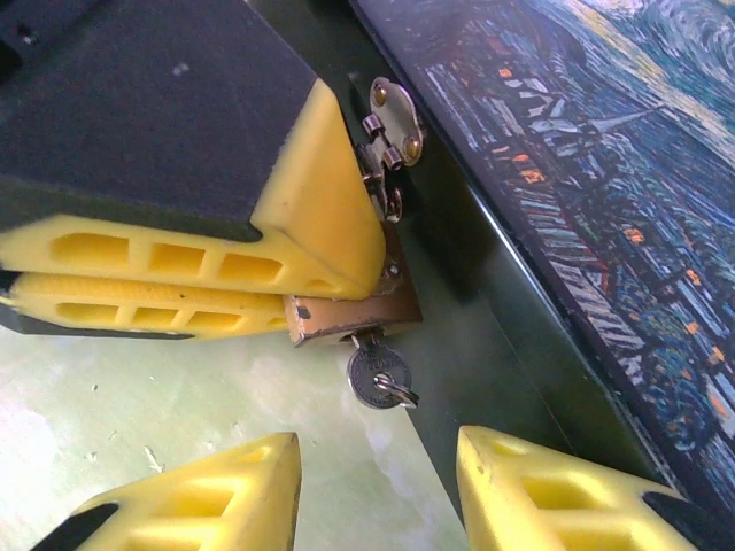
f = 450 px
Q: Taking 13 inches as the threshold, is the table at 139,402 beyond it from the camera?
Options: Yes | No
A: No
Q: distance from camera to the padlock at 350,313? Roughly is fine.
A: 4 inches.
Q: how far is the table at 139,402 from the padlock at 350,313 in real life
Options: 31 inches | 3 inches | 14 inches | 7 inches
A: 3 inches
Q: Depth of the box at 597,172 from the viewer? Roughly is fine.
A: 4 inches.
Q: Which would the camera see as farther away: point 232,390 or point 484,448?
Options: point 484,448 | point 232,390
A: point 232,390
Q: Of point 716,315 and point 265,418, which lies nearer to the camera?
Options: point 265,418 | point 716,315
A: point 716,315
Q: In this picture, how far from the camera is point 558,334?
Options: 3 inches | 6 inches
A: 3 inches
